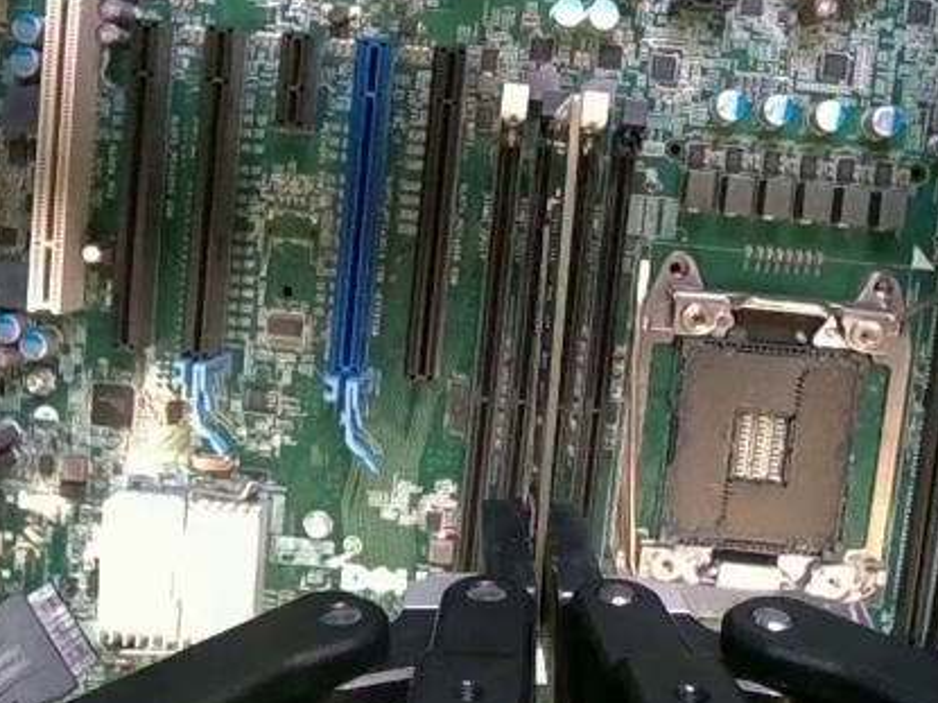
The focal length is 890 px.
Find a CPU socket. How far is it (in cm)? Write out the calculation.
Location: (765, 435)
Endpoints: (753, 558), (776, 297)
Size in the image = √((776 - 753)² + (558 - 297)²) = 262 px
True size ≈ 7.3 cm
Depth = focal length × true size / size in the image = 890 × 7.3 / 262 = 24.8 cm
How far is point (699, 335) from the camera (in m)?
0.242
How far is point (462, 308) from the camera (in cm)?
24.6
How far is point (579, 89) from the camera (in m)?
0.241
